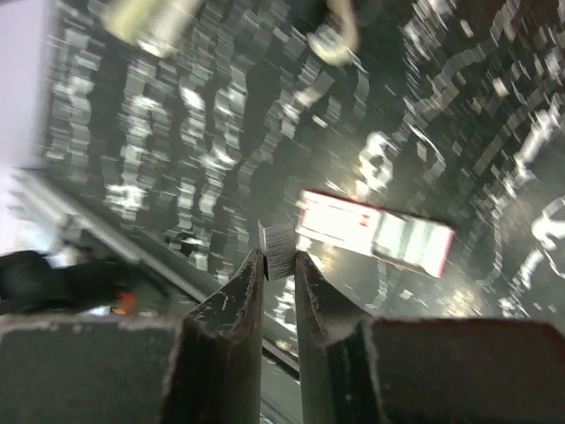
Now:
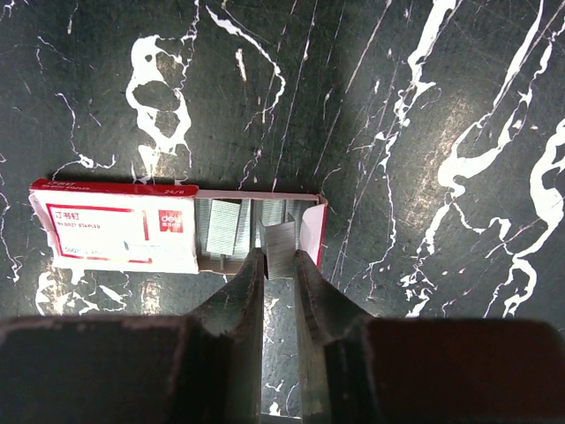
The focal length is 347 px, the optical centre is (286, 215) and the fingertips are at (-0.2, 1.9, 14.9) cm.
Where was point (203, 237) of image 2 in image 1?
[378, 234]
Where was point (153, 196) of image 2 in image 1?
[360, 206]
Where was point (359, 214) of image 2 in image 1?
[477, 246]
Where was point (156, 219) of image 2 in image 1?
[359, 218]
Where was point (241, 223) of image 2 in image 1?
[401, 232]
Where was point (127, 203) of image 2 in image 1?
[346, 207]
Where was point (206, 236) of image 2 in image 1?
[379, 233]
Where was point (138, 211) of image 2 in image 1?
[350, 212]
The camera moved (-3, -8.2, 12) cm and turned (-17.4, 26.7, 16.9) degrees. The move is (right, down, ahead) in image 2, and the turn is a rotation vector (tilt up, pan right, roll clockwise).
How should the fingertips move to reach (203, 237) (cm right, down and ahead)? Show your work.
Match in image 1: (378, 234)
Lens distortion: small
Without the rotation = (378, 234) rotated by (17.4, -26.7, -16.9) degrees = (200, 123)
Disparity in y = 123 - 237 = -114 px
Pixels from centre = 123 - 215 = -92 px
Depth = (focal length * move down - pixels from centre * move ahead) / disparity = (347 * (-8.2) - (-92) * 12) / (-114) = (-2845.4 - (-1104)) / (-114) = -1741.4 / (-114) = 15.3 cm
Right of the camera = (x - centre x) * depth / focal length = (203 - 286) * 15.3 / 347 = -3.7 cm
Down from the camera = (y - centre y) * depth / focal length = (237 - 215) * 15.3 / 347 = 1.0 cm
From the fingertips = (right, down, depth) - fingertips = (-3.7, 1.0, 15.3) - (-0.2, 1.9, 14.9) = (-3.5, -0.9, 0.4) cm
Would the fingertips close on that exact spot? maybe
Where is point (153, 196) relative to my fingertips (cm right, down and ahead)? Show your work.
Match in image 1: (360, 206)
Lens distortion: small
Without the rotation = (360, 206) rotated by (17.4, -26.7, -16.9) degrees = (172, 97)
Disparity in y = 97 - 196 = -99 px
Pixels from centre = 97 - 215 = -118 px
Depth = (focal length * move down - pixels from centre * move ahead) / disparity = (347 * (-8.2) - (-118) * 12) / (-99) = (-2845.4 - (-1416)) / (-99) = -1429.4 / (-99) = 14.4 cm
Right of the camera = (x - centre x) * depth / focal length = (153 - 286) * 14.4 / 347 = -5.5 cm
Down from the camera = (y - centre y) * depth / focal length = (196 - 215) * 14.4 / 347 = -0.8 cm
From the fingertips = (right, down, depth) - fingertips = (-5.5, -0.8, 14.4) - (-0.2, 1.9, 14.9) = (-5.3, -2.7, -0.5) cm
Would the fingertips close on that exact spot? no
